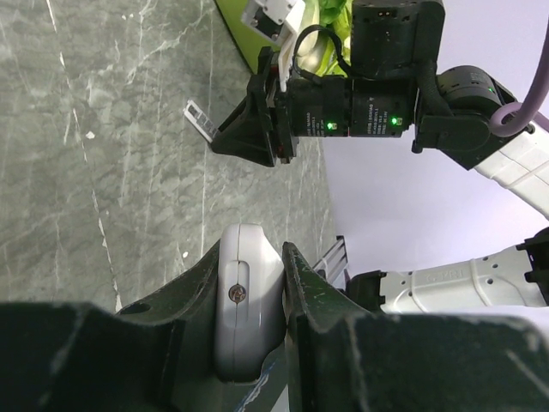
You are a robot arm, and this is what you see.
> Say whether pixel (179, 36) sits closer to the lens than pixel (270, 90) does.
nope
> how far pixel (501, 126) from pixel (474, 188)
499 millimetres
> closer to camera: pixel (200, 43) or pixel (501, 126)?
pixel (501, 126)
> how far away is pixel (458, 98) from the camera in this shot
269 millimetres
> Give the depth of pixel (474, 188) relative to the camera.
699 millimetres
